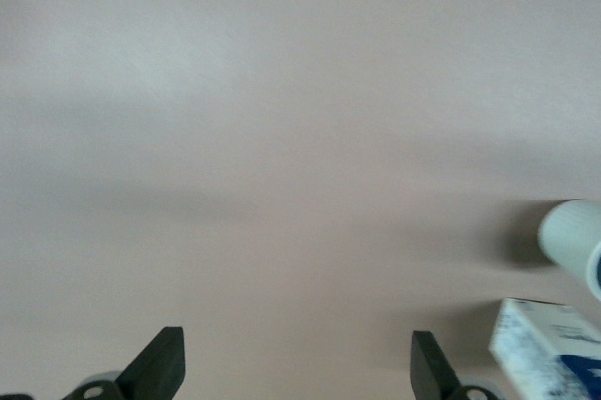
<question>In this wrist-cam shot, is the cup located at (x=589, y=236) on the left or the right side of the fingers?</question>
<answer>Right.</answer>
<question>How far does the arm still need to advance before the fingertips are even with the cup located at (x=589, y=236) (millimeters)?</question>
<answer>About 188 millimeters.</answer>
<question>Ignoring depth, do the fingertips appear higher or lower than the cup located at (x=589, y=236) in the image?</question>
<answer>Lower.</answer>
